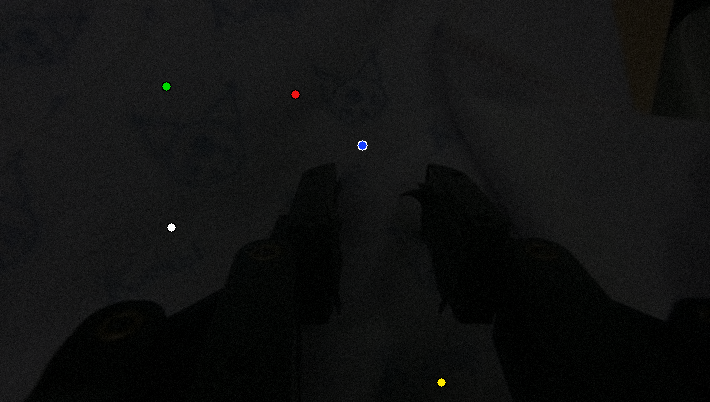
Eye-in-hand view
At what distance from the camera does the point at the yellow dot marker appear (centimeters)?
10.9 cm

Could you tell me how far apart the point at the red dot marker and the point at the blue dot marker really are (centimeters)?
3.1 cm

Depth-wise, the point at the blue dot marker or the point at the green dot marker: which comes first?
The point at the green dot marker

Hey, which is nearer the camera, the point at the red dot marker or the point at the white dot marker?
The point at the white dot marker

